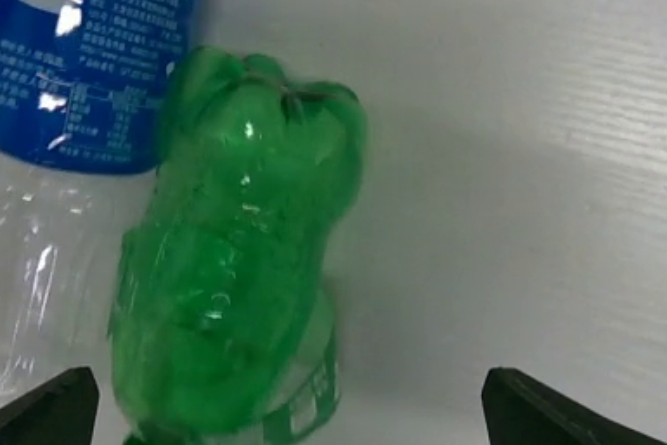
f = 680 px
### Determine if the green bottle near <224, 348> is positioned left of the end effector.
Yes.

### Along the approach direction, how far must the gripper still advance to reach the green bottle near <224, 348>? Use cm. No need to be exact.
About 4 cm.

